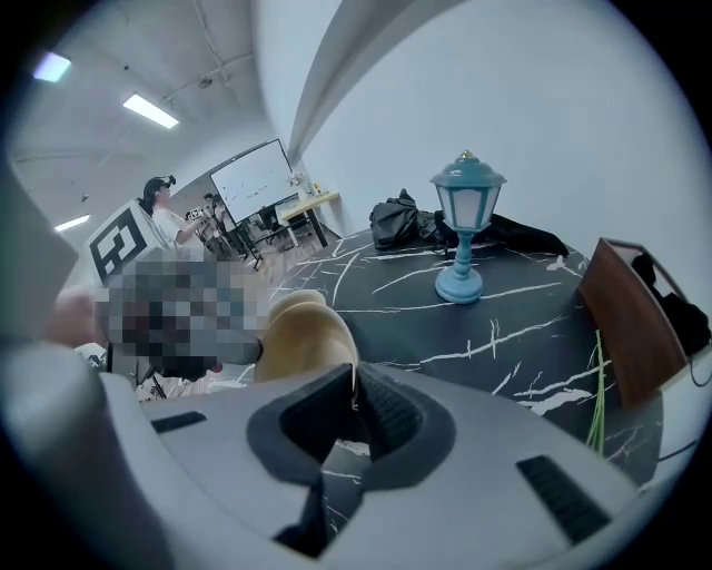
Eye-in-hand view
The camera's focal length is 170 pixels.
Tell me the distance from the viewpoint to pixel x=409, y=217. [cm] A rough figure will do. Roughly 37 centimetres from the viewpoint.
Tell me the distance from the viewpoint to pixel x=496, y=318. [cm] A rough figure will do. Roughly 18 centimetres from the viewpoint.
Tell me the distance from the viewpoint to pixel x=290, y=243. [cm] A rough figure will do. Roughly 311 centimetres from the viewpoint.
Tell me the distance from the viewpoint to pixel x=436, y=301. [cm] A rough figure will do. Roughly 24 centimetres from the viewpoint.
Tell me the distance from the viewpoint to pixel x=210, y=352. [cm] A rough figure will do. Roughly 11 centimetres from the viewpoint.
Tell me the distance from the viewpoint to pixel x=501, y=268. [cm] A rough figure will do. Roughly 24 centimetres from the viewpoint.
